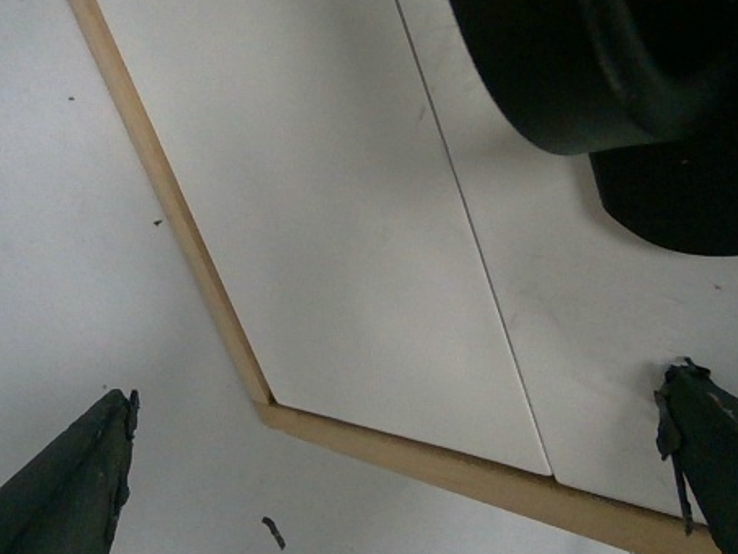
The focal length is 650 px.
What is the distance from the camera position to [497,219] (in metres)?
0.111

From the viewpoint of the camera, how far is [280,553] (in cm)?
23.5

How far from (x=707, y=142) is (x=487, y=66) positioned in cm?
3.1

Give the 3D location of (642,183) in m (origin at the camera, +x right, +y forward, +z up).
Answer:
(0.034, 0.084, 0.012)

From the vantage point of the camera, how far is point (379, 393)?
0.165 metres

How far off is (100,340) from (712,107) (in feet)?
0.562

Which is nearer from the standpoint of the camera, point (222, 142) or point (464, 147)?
point (464, 147)

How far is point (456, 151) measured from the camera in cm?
10.9

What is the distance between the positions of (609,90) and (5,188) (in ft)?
0.545

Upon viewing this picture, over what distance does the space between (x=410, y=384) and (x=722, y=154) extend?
0.092 meters

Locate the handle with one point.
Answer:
(644, 10)

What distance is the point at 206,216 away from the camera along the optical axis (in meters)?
0.184

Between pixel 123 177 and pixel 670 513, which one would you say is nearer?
pixel 670 513

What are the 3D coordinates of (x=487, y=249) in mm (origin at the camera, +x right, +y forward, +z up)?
(21, 116, 5)

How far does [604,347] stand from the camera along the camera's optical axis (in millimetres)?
109

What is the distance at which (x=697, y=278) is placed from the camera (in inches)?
3.64

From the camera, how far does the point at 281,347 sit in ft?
0.627

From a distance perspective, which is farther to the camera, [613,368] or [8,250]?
[8,250]
